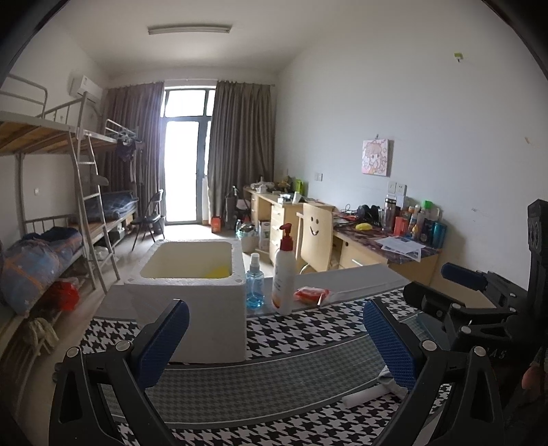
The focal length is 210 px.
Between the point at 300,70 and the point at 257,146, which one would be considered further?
the point at 257,146

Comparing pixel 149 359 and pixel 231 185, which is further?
pixel 231 185

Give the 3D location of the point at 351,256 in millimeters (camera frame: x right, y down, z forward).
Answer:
(394, 89, 1042)

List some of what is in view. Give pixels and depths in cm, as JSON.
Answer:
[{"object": "houndstooth cloth", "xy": [301, 329], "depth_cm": 39.4}, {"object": "white pump bottle", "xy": [283, 274], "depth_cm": 41.3}, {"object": "white foam box", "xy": [192, 295], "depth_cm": 24.3}, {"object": "red packet", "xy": [310, 295], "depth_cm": 48.2}, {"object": "desk", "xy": [360, 274], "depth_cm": 64.1}, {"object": "blue spray bottle", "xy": [255, 285], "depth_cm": 44.3}]

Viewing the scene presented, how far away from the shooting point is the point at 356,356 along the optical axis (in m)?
0.32

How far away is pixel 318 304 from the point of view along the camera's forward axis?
0.46 metres

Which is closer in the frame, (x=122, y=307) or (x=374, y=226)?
(x=122, y=307)

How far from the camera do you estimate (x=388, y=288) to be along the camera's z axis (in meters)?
0.56

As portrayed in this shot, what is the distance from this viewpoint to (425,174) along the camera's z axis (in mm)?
1058

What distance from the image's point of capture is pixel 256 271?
1.434 ft

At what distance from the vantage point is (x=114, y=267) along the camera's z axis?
5.405ft

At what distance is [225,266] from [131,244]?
2.89 metres

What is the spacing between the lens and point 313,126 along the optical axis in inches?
90.30

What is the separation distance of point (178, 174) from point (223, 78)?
6.446ft

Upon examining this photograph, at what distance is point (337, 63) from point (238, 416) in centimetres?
268.0

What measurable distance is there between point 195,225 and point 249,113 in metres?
2.26

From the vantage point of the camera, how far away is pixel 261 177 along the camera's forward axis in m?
3.56

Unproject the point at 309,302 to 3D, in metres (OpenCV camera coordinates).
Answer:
(0.079, 0.150, 0.479)
